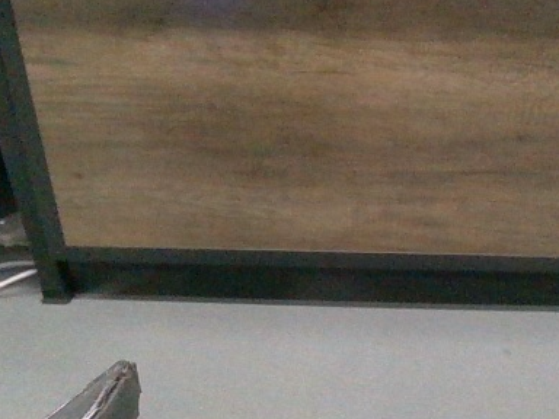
Input: Give me the direct distance from the wood panel at pixel x=369, y=118 to the point at x=460, y=165. Tell me briefly.
Output: distance from the wood panel at pixel x=369, y=118 to the point at x=460, y=165 is roughly 15 cm
Input: From this vantage point, how far off is the wood panel at pixel x=369, y=118? Tell me briefly.
Output: The wood panel at pixel x=369, y=118 appears at a camera distance of 80 cm.
Input: Can you tell how far the point at x=532, y=118 is from the camera? Tell me briefly.
Output: The distance from the camera to the point at x=532, y=118 is 78 cm.
Input: Looking at this photo, what's the depth of the point at x=74, y=63? Tell me briefly.
Output: In this image, the depth of the point at x=74, y=63 is roughly 82 cm.
